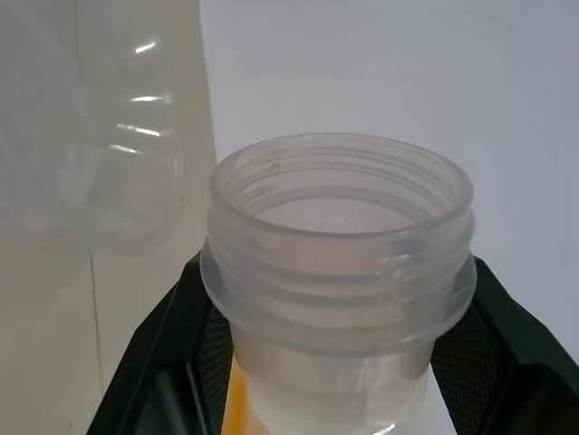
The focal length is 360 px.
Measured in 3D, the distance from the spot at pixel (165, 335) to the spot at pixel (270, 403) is 3 centimeters.
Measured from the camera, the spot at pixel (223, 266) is 7 centimeters away.
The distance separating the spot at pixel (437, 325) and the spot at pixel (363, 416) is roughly 3 centimeters.
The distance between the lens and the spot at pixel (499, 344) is 6 centimeters.
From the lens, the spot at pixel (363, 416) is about 8 centimeters away.
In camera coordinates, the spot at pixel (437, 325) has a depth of 7 centimeters.
